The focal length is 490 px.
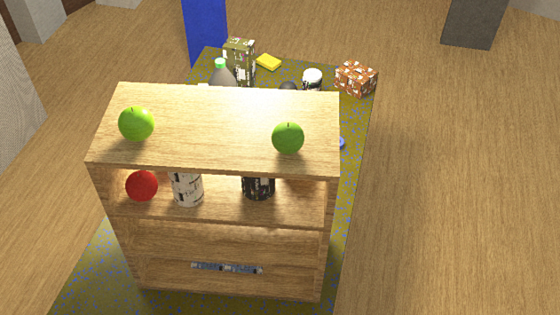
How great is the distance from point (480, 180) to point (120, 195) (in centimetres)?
198.1

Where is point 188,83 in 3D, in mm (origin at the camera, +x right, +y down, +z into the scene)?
(-351, -281, 1875)

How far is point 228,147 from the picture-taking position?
948 mm

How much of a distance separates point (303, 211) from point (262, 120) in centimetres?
21.5

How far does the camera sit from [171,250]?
3.822ft

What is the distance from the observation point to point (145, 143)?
37.52 inches

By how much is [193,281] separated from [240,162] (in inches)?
20.16

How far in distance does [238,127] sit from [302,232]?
35.8 centimetres

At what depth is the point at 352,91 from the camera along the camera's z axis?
71.73 inches

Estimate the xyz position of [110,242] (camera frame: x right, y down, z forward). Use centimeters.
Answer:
(-48.8, 24.5, 138.6)

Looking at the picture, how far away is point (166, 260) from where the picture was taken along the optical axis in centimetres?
133.1

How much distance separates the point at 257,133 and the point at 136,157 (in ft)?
0.79

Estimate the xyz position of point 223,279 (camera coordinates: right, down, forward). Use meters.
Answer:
(-0.152, 0.326, 1.295)

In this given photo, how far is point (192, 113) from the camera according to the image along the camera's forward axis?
1.01 meters

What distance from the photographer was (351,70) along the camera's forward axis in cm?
181.8

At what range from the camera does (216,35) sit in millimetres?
2848

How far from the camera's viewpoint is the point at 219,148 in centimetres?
94.6
